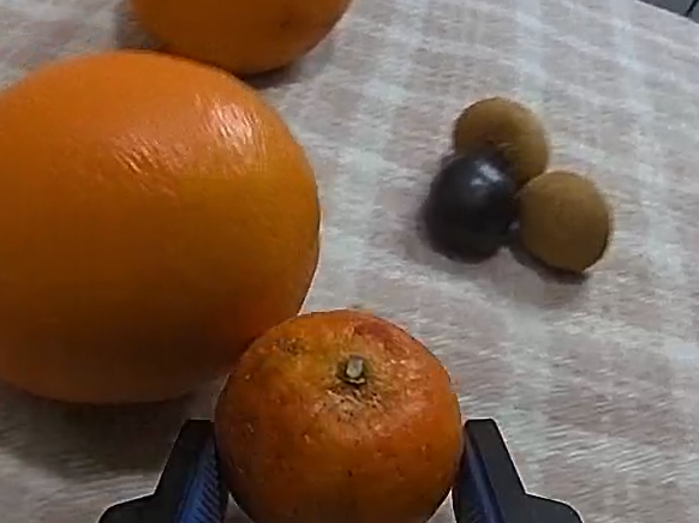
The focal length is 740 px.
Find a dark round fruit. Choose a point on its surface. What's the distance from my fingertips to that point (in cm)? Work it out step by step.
Where the fingertips would meet: at (338, 442), depth ≈ 13.1 cm
Dark round fruit: at (471, 197), depth ≈ 18.6 cm
Forward = object depth − fingertip depth = 18.6 − 13.1 = 5.5 cm
Right of the fingertips ≈ 3.4 cm
Down from the fingertips ≈ -4.8 cm
Total distance = √(forward² + right² + down²) = √(5.5² + 3.4² + (-4.8)²) = 8.1 cm
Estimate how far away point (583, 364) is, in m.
0.172
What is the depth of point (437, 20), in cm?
27.3
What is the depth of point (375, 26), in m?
0.261
